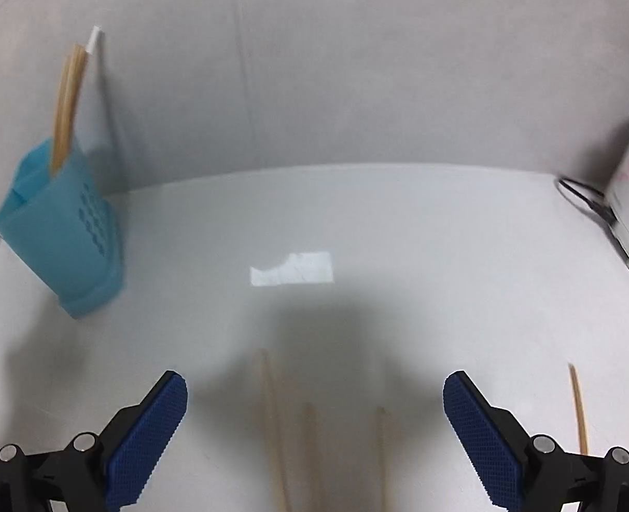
Q1. What's the camera's distance to the spot at <516, 191>?
A1. About 0.337 metres.

Q2. Say which is nearer to the lens: the spot at <210, 502> or the spot at <414, 194>.
A2. The spot at <210, 502>.

Q3. what depth is the spot at <175, 32> at
A3. About 0.229 metres.

Q4. which one is more distant the spot at <141, 68> or the spot at <147, 452>
A4. The spot at <141, 68>.

